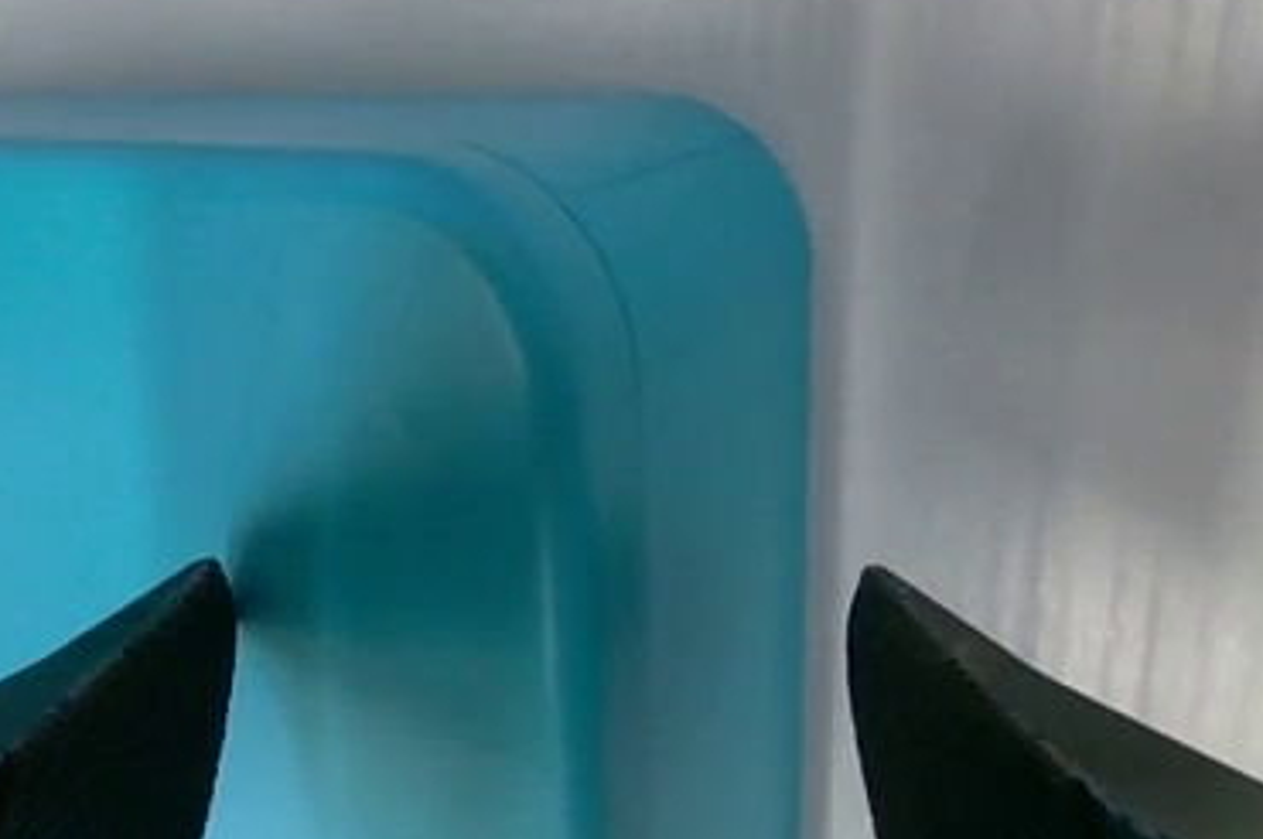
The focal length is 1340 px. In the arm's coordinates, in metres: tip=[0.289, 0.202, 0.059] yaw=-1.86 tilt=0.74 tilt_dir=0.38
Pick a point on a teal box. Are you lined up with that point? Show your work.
Teal box: at (442, 363)
Where the gripper would land if lowered vertically: (539, 599)
Gap right in the picture ≈ 0.001 m
Gap up in the picture ≈ 0.032 m
Picture right, in the arm's axes = (cos(yaw), sin(yaw)) = (cos(-1.86), sin(-1.86)) = (-0.285, -0.958)
Picture up, in the arm's axes = (-sin(yaw), cos(yaw)) = (0.958, -0.285)
Move = gap right × picture right + gap up × picture up = 0.001 × (-0.285, -0.958) + 0.032 × (0.958, -0.285) = (0.030, -0.010) m
Goal = tip + move = (0.289, 0.202) + (0.030, -0.010) = (0.319, 0.192) m
Length of the move = √(0.030² + (-0.010)²) = 0.032 m
Lined up (within 0.02 m)? 0.032 ≥ 0.02, so no
